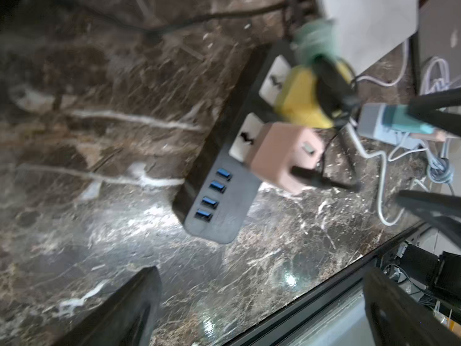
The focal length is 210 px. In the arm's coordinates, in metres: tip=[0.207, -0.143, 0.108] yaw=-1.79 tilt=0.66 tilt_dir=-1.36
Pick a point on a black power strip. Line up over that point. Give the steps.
Black power strip: at (215, 197)
Going straight down, the gripper lands at: (204, 217)
Offset right in the picture ~ 0.010 m
Offset up in the picture ~ 0.012 m
Picture right, in the arm's axes = (cos(yaw), sin(yaw)) = (cos(-1.79), sin(-1.79)) = (-0.217, -0.976)
Picture up, in the arm's axes = (-sin(yaw), cos(yaw)) = (0.976, -0.217)
Move = offset right * picture right + offset up * picture up = 0.010 * (-0.217, -0.976) + 0.012 * (0.976, -0.217) = (0.010, -0.012) m
Goal = tip + move = (0.207, -0.143) + (0.010, -0.012) = (0.217, -0.155) m
Distance to move = sqrt(0.010**2 + (-0.012)**2) = 0.016 m
Lined up before the move (within 0.02 m)? 0.016 < 0.02, so yes
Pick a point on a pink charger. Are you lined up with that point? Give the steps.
Pink charger: at (287, 145)
Going straight down, the gripper lands at: (204, 217)
Offset right in the picture ~ 0.042 m
Offset up in the picture ~ 0.049 m
Picture right, in the arm's axes = (cos(yaw), sin(yaw)) = (cos(-1.79), sin(-1.79)) = (-0.217, -0.976)
Picture up, in the arm's axes = (-sin(yaw), cos(yaw)) = (0.976, -0.217)
Move = offset right * picture right + offset up * picture up = 0.042 * (-0.217, -0.976) + 0.049 * (0.976, -0.217) = (0.039, -0.052) m
Goal = tip + move = (0.207, -0.143) + (0.039, -0.052) = (0.246, -0.195) m
Distance to move = sqrt(0.039**2 + (-0.052)**2) = 0.065 m
Lined up (within 0.02 m)? 0.065 >= 0.02, so no
